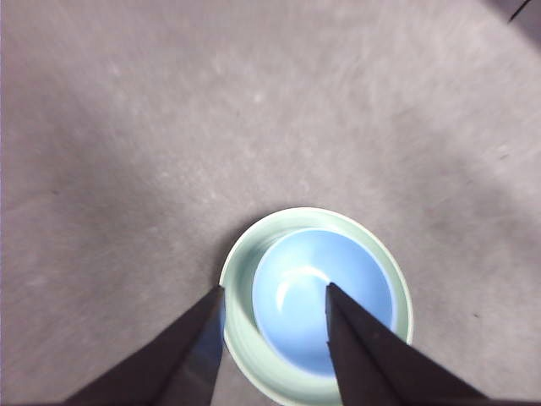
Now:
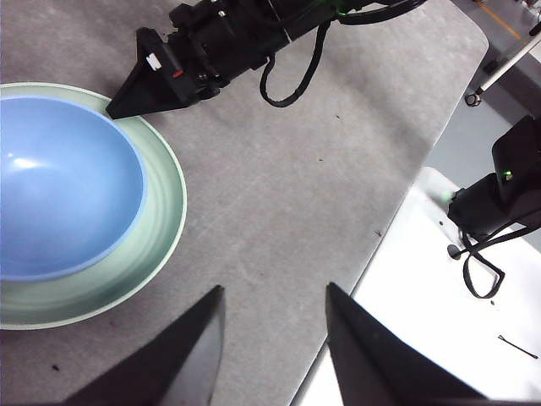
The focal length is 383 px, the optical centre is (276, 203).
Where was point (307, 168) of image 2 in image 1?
hidden
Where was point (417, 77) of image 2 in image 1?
out of view
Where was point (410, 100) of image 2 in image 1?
out of view
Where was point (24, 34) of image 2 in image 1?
[187, 221]
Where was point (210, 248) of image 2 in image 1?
out of view
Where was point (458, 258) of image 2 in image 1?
out of view
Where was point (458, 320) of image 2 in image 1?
out of view
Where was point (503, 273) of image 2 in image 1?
out of view
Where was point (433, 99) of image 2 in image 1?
out of view
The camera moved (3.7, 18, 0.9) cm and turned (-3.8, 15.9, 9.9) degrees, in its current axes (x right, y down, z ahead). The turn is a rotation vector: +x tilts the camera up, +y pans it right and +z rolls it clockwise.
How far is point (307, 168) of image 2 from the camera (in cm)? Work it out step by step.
Match in image 1: hidden, so can't triangulate
Estimated depth ≈ 43.0 cm
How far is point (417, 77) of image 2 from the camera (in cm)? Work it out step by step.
Match in image 1: out of view, so can't triangulate
Estimated depth ≈ 61.2 cm
